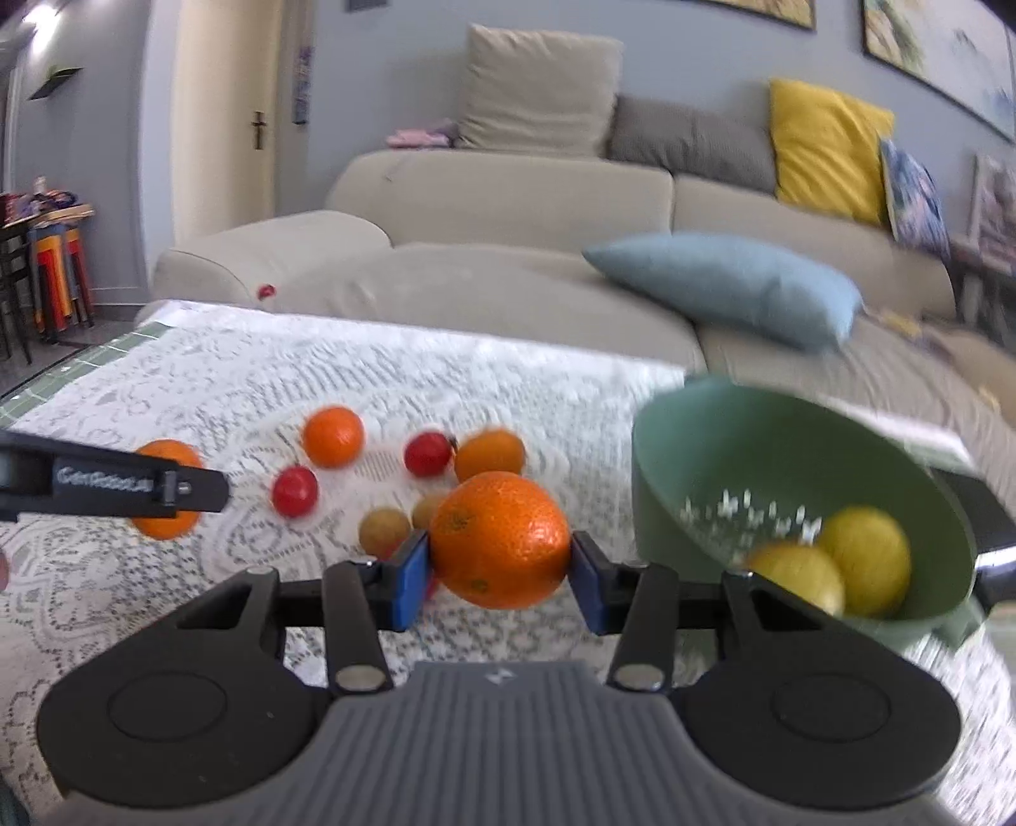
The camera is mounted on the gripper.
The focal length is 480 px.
Suppose a light puff of air blows the red tomato near (294, 492) slightly toward the camera's left. Do the red tomato near (294, 492) and the orange near (499, 534) end up closer together or further apart?

further apart

Someone behind the camera is looking at the red tomato near (294, 492). Which way should they turn their head to see the orange near (499, 534), left or right?

right

